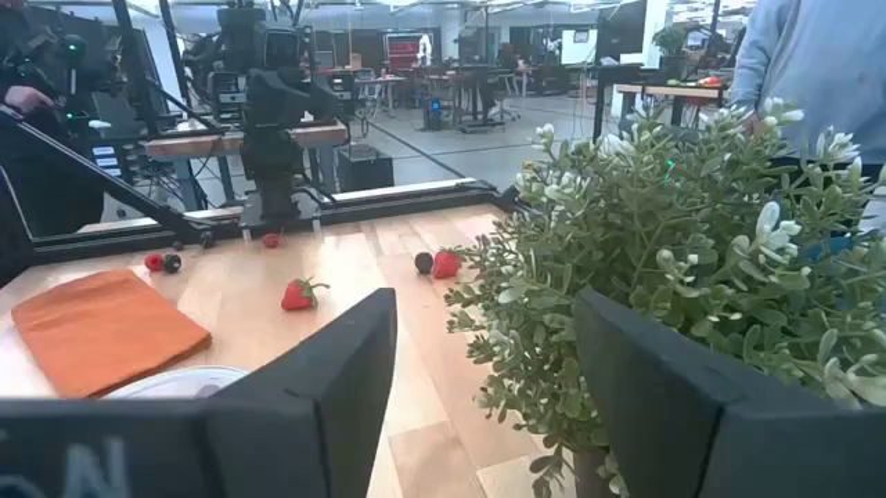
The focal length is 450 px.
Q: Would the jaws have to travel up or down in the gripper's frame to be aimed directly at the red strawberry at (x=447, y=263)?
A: down
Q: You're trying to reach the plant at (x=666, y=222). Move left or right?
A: right
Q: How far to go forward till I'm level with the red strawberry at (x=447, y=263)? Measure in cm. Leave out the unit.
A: 40.5
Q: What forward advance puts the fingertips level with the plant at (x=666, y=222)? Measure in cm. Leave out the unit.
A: 5.7
